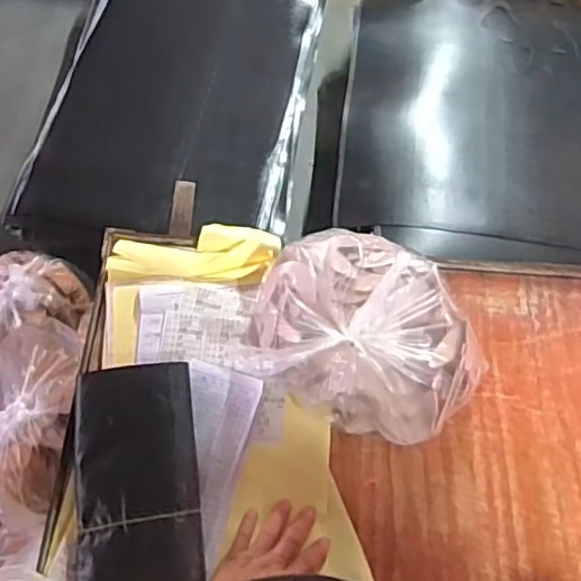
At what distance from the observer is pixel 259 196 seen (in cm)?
141.8

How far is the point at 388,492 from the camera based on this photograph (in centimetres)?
71.8

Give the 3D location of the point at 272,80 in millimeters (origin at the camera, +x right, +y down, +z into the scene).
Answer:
(-47, -528, 1554)

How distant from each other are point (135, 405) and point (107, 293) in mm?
159

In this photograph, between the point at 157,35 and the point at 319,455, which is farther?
the point at 157,35

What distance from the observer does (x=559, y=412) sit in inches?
30.26

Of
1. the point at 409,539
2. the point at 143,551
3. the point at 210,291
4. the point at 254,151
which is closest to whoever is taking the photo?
the point at 143,551

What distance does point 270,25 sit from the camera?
162.8 centimetres

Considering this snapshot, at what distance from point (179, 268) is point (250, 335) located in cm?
12.7

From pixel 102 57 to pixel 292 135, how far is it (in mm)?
509

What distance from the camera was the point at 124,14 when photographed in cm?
158.5

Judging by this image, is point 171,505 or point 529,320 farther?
point 529,320

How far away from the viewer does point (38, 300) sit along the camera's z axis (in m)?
1.274

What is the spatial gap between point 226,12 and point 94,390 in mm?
1287

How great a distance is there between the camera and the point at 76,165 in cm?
138.8

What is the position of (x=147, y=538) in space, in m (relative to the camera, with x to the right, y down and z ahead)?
(-0.139, 0.233, 0.639)

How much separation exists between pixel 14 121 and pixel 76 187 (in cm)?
51.5

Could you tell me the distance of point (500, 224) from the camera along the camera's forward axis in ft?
4.403

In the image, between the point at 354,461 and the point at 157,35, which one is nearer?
the point at 354,461

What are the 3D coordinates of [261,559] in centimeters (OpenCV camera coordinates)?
(-3.1, 25.2, 65.2)

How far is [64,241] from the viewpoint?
54.44 inches

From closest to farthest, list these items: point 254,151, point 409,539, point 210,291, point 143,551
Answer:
point 143,551 < point 409,539 < point 210,291 < point 254,151

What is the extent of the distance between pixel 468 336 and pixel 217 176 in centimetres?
85.6
